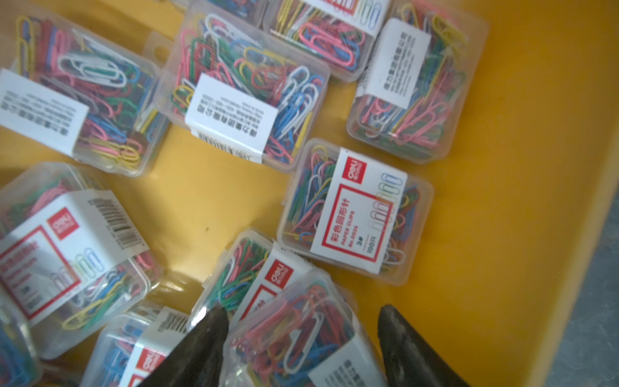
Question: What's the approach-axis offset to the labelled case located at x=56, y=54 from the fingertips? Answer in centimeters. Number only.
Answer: 4.3

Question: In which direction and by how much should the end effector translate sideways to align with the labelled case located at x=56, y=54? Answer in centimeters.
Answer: left: 10.6

